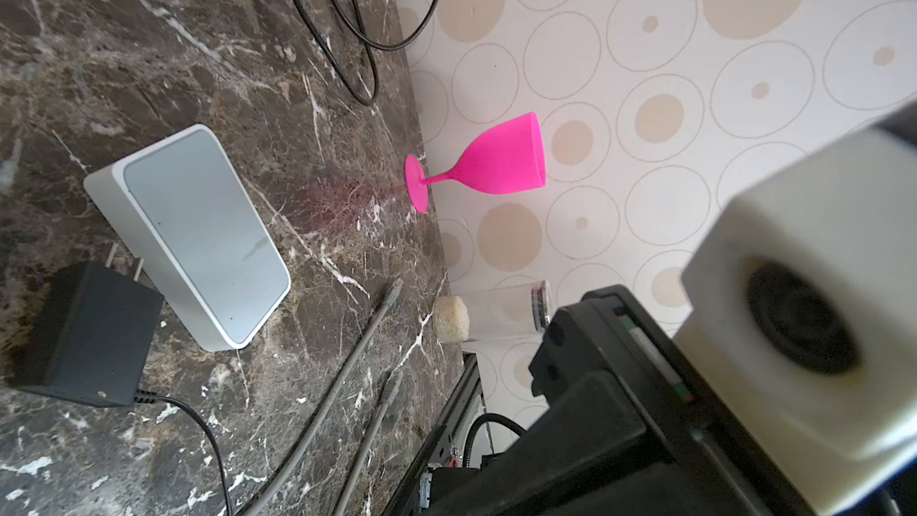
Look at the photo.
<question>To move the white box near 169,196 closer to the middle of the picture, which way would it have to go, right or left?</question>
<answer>right</answer>
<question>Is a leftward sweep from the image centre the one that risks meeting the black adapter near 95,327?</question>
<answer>yes</answer>
